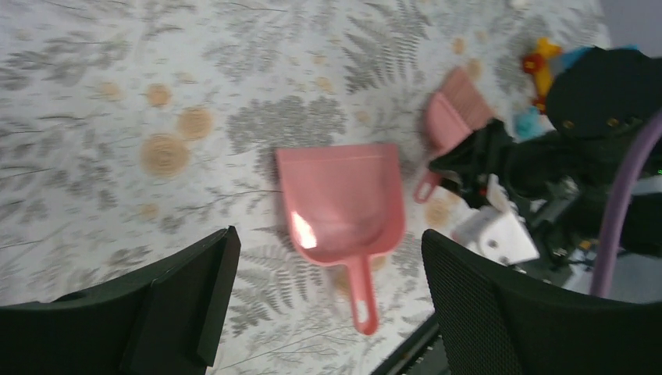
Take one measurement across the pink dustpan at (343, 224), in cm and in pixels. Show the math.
Physical span ≈ 19.3 cm
Opposite edges: (336, 146), (354, 325)
Span in the image = √((354 − 336)² + (325 − 146)²) = 180 px
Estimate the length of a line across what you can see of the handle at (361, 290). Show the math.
Physical span ≈ 8.1 cm
Opposite edges: (357, 257), (368, 335)
Span in the image = √((368 − 357)² + (335 − 257)²) = 79 px
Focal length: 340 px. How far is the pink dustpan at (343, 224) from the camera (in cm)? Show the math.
Depth = focal length × physical span ÷ span in the image = 340 × 19.3 ÷ 180 = 36.5 cm
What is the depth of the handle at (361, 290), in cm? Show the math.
Depth = focal length × physical span ÷ span in the image = 340 × 8.1 ÷ 79 = 34.9 cm
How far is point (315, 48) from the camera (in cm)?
36.5
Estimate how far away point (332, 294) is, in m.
0.383
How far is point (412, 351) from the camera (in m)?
0.435
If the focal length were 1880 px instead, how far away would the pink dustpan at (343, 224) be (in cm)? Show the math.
Depth = focal length × physical span ÷ span in the image = 1880 × 19.3 ÷ 180 = 201.6 cm
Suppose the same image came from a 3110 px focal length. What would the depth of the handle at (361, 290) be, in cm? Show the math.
Depth = focal length × physical span ÷ span in the image = 3110 × 8.1 ÷ 79 = 318.9 cm
